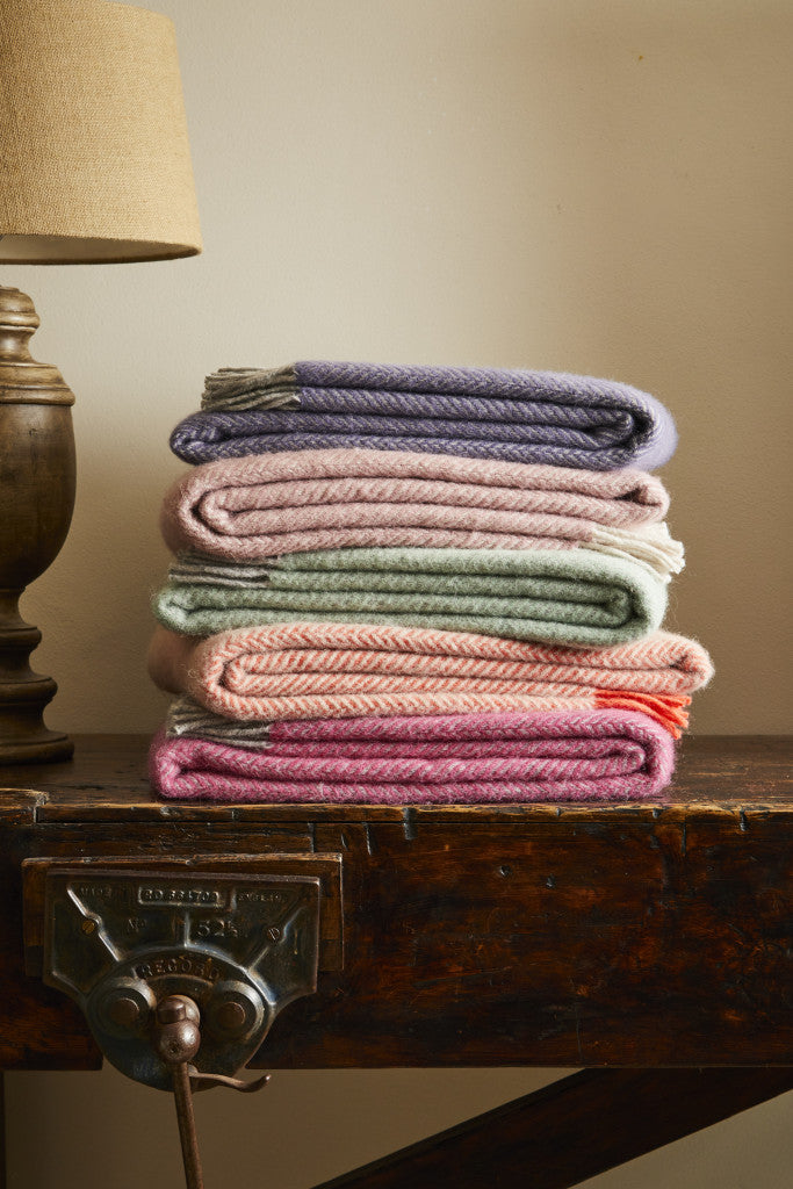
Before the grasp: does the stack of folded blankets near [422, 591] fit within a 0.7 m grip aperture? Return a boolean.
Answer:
True
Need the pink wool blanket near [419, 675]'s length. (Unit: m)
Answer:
0.46
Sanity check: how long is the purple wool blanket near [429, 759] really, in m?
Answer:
0.43
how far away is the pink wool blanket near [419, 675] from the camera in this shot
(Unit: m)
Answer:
1.49
